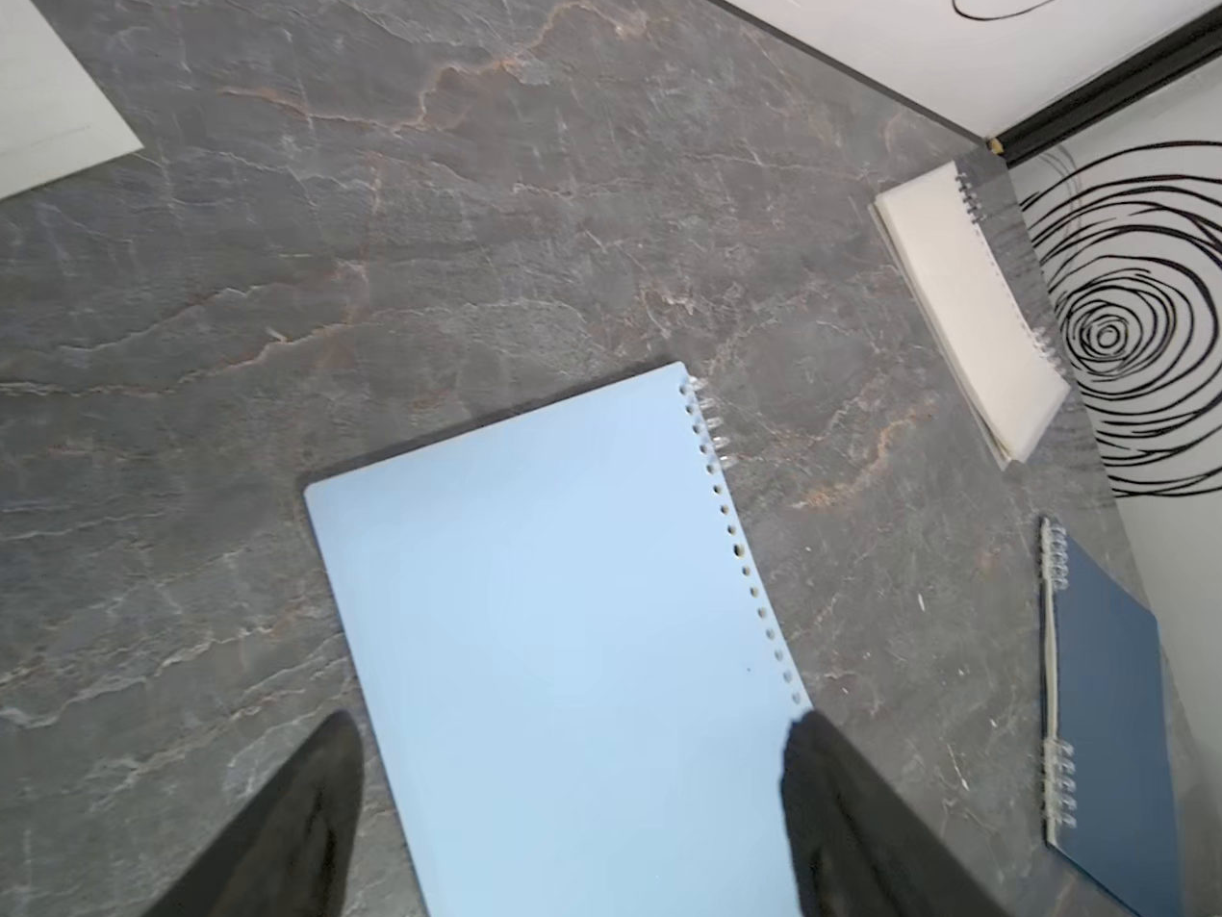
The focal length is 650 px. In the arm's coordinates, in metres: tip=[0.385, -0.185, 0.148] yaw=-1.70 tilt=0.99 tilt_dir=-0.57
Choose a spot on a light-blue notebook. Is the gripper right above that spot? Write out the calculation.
Light-blue notebook: at (581, 686)
Where the gripper would land: (333, 689)
Offset right in the image ≈ 0.093 m
Offset up in the image ≈ -0.001 m
Image right, in the arm's axes = (cos(yaw), sin(yaw)) = (cos(-1.70), sin(-1.70)) = (-0.129, -0.992)
Image up, in the arm's axes = (-sin(yaw), cos(yaw)) = (0.992, -0.129)
Move = offset right × image right + offset up × image up = 0.093 × (-0.129, -0.992) + (-0.001) × (0.992, -0.129) = (-0.013, -0.092) m
Goal = tip + move = (0.385, -0.185) + (-0.013, -0.092) = (0.372, -0.277) m
Distance to move = √((-0.013)² + (-0.092)²) = 0.093 m
Lined up (within 0.02 m)? 0.093 ≥ 0.02, so no
